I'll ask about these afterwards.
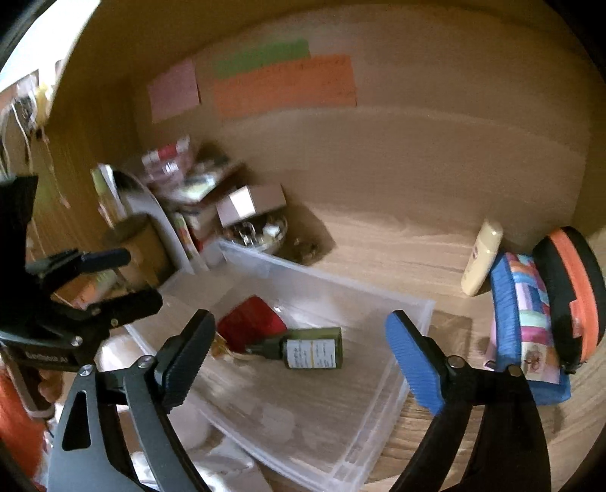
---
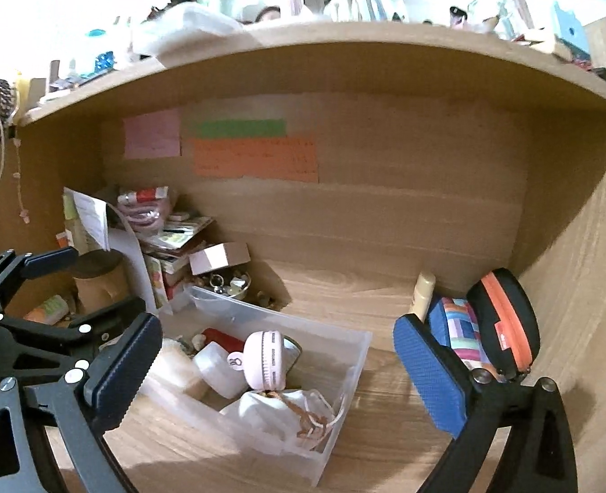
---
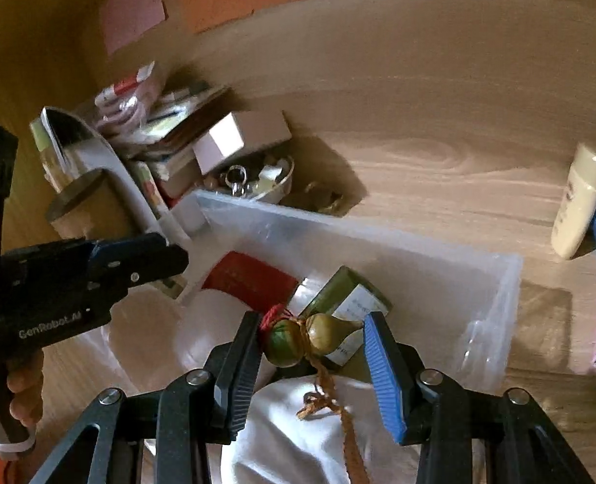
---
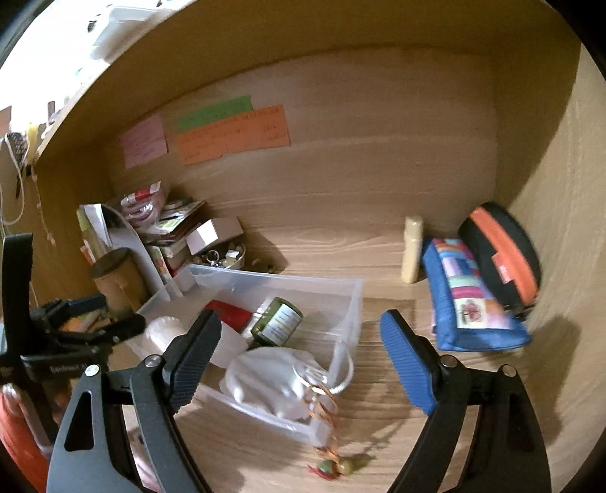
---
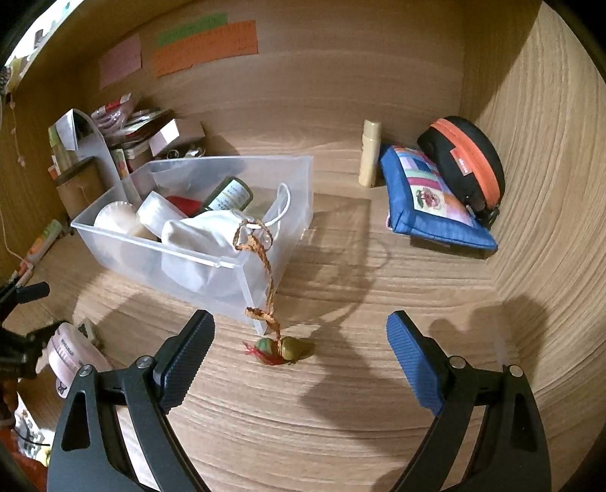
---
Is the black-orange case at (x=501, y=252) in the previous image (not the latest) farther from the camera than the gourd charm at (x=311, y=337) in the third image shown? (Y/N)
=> Y
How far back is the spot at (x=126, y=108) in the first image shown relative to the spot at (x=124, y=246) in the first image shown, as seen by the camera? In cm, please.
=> about 7.3 centimetres
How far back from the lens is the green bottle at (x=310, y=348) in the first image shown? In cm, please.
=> about 19.1 centimetres
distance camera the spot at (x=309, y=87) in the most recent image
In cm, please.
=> about 28.9 centimetres
